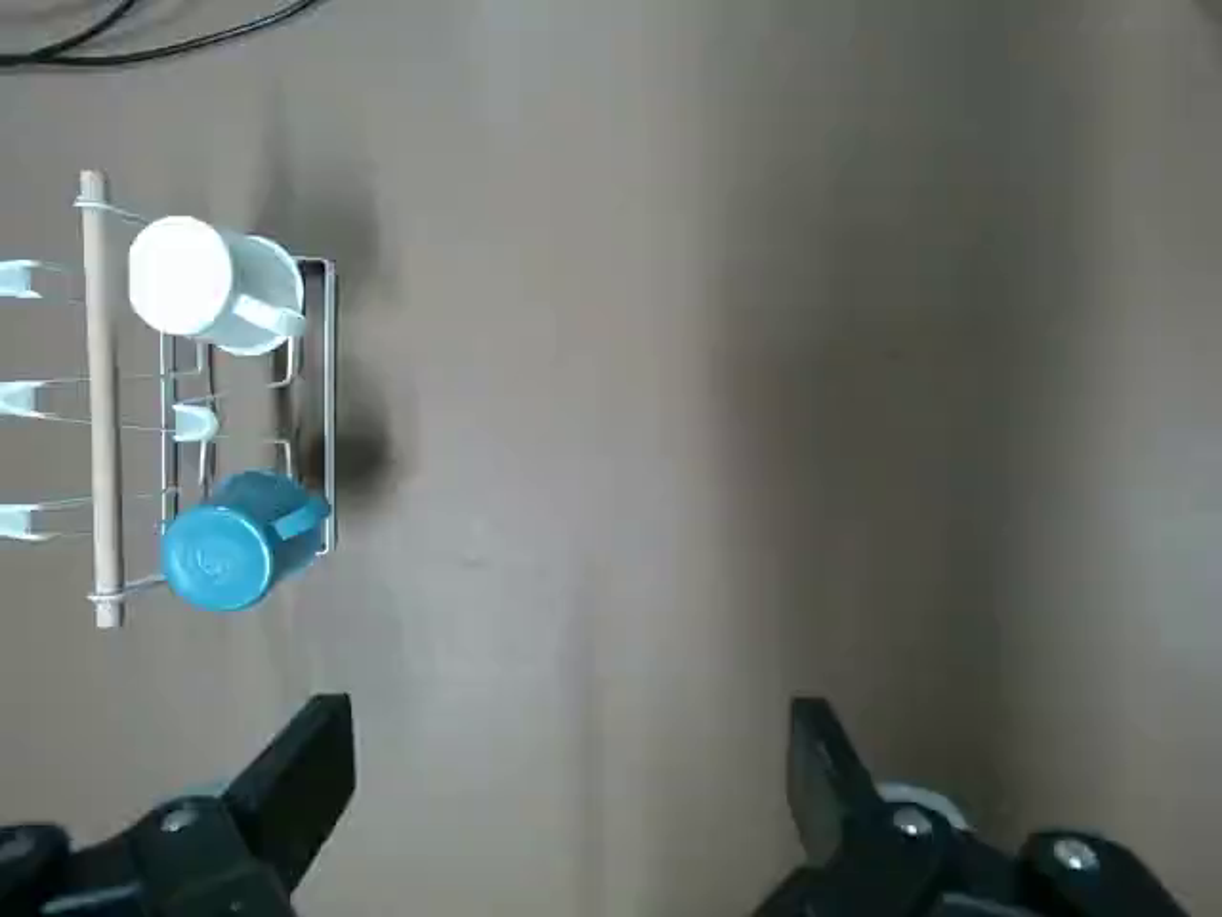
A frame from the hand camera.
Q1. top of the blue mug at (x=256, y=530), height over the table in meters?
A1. 0.166 m

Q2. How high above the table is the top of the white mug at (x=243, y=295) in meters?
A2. 0.164 m

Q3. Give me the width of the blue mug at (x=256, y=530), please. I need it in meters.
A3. 0.063 m

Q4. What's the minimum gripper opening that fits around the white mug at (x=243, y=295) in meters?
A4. 0.062 m

